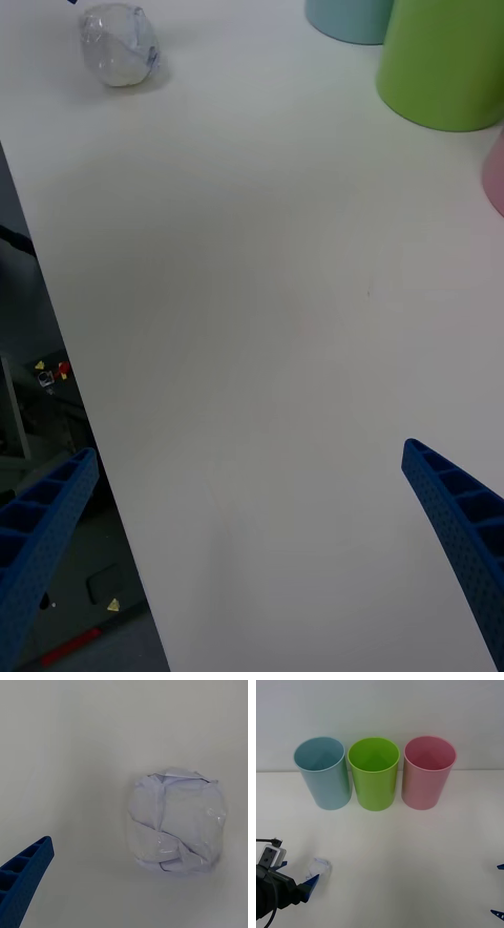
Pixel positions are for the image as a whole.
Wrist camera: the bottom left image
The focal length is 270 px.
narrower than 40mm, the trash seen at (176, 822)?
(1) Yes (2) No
(2)
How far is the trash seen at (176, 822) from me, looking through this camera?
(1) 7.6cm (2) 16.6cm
(2)
